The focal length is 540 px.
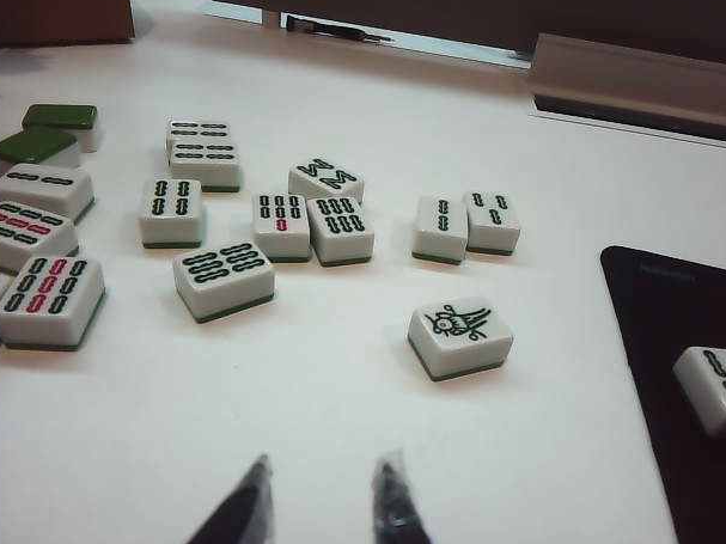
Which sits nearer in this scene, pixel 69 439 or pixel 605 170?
pixel 69 439

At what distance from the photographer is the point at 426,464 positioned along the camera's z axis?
23.3 cm

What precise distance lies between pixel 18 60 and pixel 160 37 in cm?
15.1

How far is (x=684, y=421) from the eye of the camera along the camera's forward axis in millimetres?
266

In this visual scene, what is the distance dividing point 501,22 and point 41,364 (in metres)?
0.606

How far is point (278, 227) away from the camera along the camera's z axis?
31.6 cm

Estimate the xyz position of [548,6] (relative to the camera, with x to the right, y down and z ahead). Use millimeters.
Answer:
(215, -308, 627)

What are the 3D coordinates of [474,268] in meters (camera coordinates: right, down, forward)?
(0.072, -0.002, 0.347)

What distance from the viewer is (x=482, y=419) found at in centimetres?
25.5

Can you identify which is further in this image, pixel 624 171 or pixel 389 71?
pixel 389 71

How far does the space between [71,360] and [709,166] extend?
1.841ft

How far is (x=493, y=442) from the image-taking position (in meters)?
0.245

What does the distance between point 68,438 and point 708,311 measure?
35.6cm

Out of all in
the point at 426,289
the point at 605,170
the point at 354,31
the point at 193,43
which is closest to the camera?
the point at 426,289

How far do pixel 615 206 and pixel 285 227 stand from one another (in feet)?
0.907

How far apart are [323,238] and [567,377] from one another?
154mm

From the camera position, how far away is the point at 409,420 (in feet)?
0.817

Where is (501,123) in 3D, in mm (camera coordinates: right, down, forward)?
(139, -149, 543)

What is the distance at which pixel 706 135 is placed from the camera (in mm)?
589

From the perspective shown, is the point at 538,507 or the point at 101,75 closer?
the point at 538,507

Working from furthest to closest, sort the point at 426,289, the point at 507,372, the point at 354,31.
1. the point at 354,31
2. the point at 426,289
3. the point at 507,372

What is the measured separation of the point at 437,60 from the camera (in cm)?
67.4

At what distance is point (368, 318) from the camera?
0.979 feet
